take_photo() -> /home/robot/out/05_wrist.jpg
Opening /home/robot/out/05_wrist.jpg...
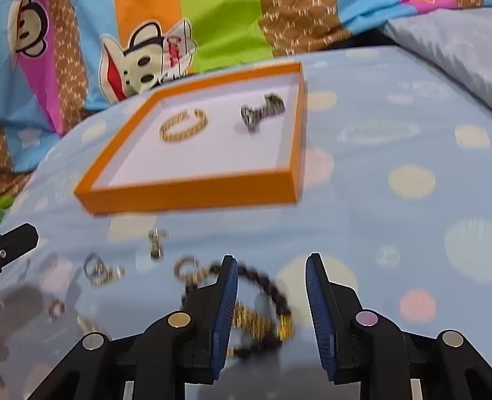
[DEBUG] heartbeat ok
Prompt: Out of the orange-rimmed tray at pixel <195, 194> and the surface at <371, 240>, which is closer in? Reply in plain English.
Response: Going with the surface at <371, 240>.

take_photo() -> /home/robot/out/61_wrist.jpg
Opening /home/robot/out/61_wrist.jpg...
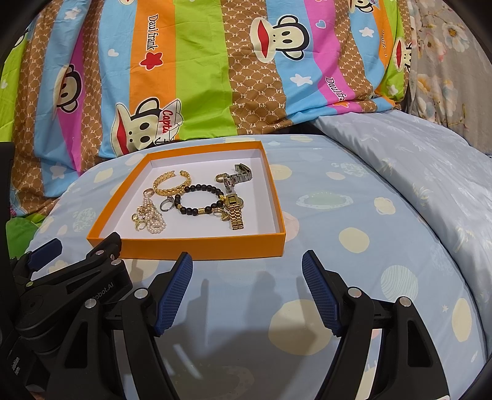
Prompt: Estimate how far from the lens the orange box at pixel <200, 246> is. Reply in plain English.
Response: I'd say 15.5 cm.

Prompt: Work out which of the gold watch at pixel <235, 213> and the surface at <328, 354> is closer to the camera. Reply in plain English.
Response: I'd say the surface at <328, 354>.

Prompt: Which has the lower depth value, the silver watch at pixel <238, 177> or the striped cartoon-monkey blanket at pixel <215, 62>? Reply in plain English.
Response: The silver watch is the nearer one.

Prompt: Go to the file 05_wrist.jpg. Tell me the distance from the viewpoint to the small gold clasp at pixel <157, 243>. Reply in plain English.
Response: Estimated at 20.7 cm.

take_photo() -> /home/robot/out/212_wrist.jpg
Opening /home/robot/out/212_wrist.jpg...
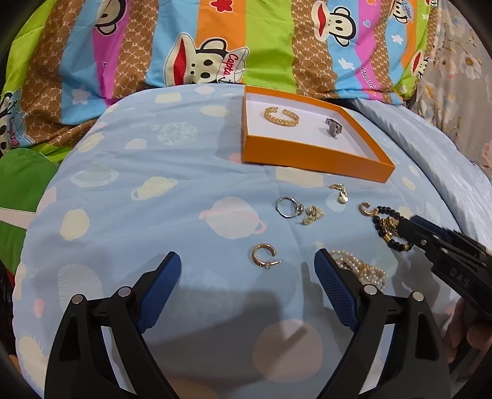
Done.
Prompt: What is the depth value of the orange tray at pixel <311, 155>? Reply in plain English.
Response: The camera is 18.9 cm from the orange tray at pixel <311, 155>.

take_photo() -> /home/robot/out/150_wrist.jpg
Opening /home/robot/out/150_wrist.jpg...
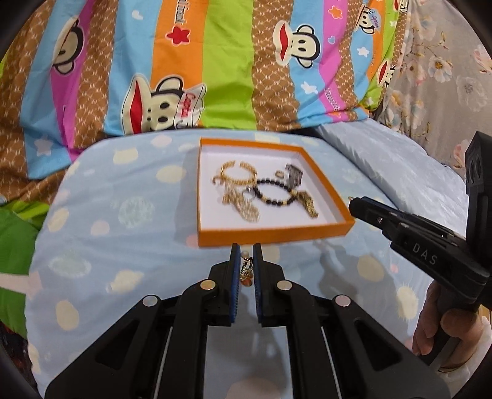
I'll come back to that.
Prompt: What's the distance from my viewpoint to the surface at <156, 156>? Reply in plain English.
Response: Looks like 30.6 cm.

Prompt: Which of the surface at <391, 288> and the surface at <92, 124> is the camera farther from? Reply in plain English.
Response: The surface at <92, 124>.

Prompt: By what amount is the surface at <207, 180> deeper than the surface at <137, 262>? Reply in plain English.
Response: About 11.3 cm further away.

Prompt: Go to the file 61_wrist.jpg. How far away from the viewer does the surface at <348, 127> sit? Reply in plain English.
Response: It's 35.8 cm away.

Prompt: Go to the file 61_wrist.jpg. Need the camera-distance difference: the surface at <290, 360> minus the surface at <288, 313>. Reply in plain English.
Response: My estimate is -2.9 cm.

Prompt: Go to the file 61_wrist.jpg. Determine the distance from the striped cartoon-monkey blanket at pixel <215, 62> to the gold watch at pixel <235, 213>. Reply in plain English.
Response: I get 45.1 cm.

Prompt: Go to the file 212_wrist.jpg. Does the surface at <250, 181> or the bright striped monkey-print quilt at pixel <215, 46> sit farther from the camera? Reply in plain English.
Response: The bright striped monkey-print quilt at pixel <215, 46> is further away.

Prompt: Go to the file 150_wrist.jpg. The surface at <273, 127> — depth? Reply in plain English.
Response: I'd estimate 50.6 cm.

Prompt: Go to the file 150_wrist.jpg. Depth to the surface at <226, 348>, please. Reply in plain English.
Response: Its depth is about 12.8 cm.

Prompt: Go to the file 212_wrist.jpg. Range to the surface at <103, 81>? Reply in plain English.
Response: About 32.5 cm.

